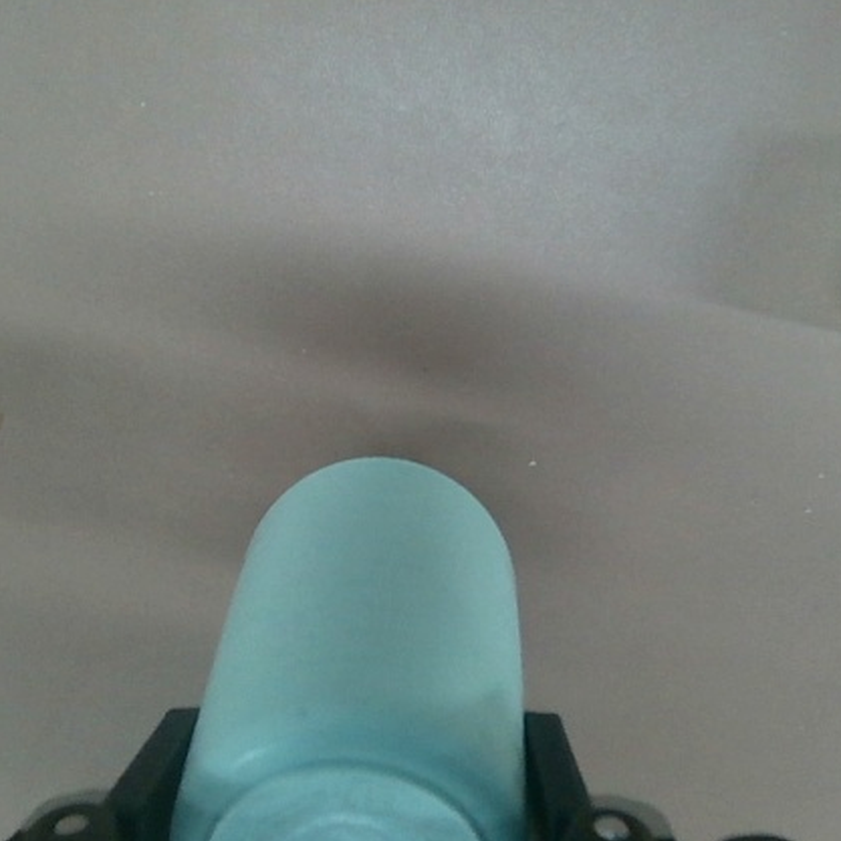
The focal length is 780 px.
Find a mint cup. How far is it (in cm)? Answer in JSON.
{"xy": [349, 805], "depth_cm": 11.6}
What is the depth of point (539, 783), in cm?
12.9
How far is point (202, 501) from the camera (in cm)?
33.0
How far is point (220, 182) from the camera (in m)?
0.29
